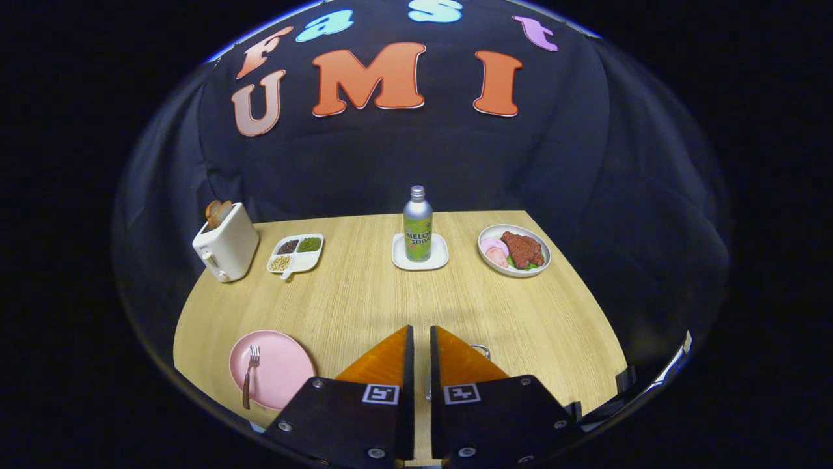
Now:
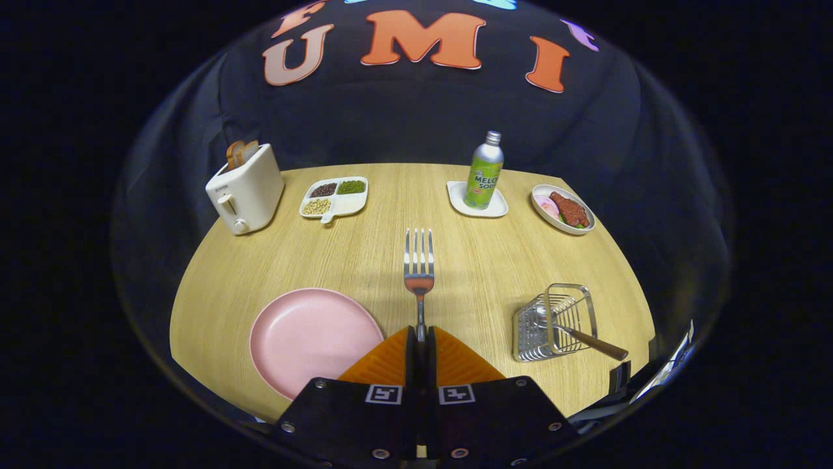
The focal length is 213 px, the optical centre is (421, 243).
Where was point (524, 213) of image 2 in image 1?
[468, 260]
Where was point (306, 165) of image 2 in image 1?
[281, 216]
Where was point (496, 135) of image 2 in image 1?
[419, 191]
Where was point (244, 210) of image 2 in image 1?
[224, 264]
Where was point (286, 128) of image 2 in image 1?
[261, 178]
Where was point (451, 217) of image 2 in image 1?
[391, 272]
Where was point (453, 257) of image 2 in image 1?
[385, 311]
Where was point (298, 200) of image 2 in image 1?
[268, 255]
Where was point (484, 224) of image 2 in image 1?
[421, 277]
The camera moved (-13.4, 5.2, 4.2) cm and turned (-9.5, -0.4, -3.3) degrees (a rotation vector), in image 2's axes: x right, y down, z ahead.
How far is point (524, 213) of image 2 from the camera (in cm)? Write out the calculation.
In image 1: (468, 260)
Lens distortion: too large to triangulate
Estimated depth ~ 47.2 cm
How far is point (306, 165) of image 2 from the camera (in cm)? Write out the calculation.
In image 1: (281, 216)
Lens distortion: too large to triangulate
Estimated depth ~ 72.4 cm
